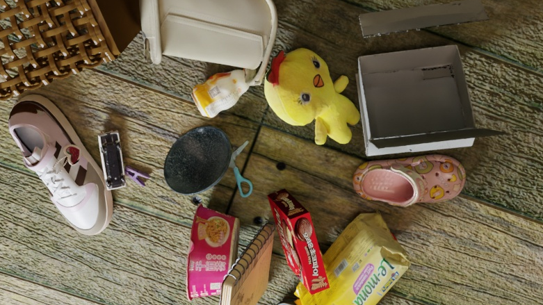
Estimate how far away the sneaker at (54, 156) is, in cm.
115.6
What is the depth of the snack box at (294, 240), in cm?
115.8
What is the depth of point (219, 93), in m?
1.056
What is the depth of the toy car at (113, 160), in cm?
117.8
